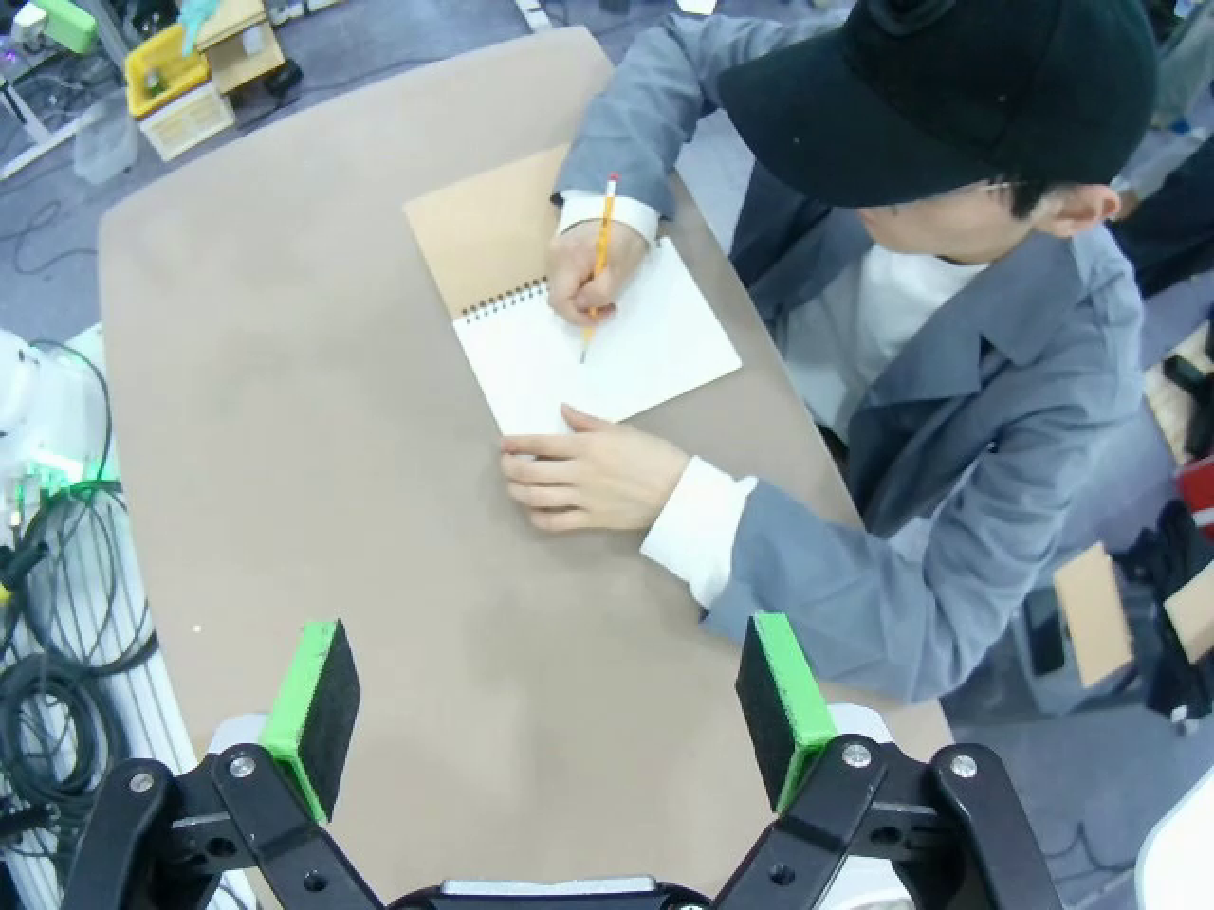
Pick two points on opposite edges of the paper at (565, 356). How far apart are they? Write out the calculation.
Actual size: about 20.6 cm
Opposite edges: (483, 391), (702, 299)
Size in the image = sqrt((702 - 483)^2 + (391 - 299)^2) = 238 px
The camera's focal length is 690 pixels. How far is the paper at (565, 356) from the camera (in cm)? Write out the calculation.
Depth = focal length * actual size / size in the image = 690 * 20.6 / 238 = 59.7 cm
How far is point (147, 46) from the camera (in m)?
1.442
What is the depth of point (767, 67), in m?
0.295
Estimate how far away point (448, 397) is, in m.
0.559
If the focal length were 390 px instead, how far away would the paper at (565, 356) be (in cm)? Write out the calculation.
Depth = focal length * actual size / size in the image = 390 * 20.6 / 238 = 33.8 cm
